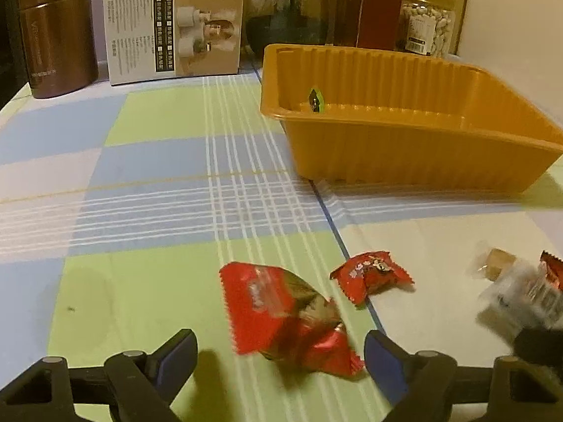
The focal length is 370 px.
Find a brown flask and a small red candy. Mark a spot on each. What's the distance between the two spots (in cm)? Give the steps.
Brown flask: at (56, 26), depth ≈ 36.7 cm
Small red candy: at (371, 274), depth ≈ 20.1 cm
Difference in the image plane ≈ 47.5 cm
Depth difference = 36.7 − 20.1 = 16.6 cm
Distance = √(difference in the image plane² + depth difference²) = √(47.5² + 16.6²) = 50.3 cm
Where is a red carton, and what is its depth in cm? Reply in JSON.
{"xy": [371, 12], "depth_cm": 47.4}
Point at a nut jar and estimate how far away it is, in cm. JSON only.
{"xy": [425, 26], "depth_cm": 51.5}
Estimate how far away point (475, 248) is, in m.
0.237
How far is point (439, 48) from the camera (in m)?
0.543
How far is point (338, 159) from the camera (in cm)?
26.2
